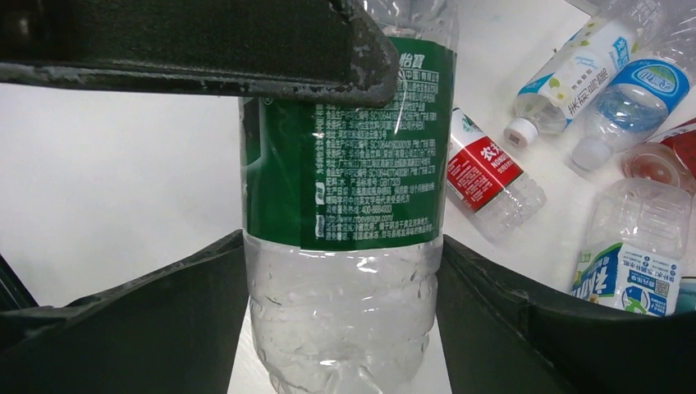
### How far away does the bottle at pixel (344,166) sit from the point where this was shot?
~9 centimeters

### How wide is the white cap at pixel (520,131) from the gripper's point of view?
~3 centimeters

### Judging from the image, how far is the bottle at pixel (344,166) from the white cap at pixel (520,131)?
~33 centimeters

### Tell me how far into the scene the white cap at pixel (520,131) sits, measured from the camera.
~36 centimeters

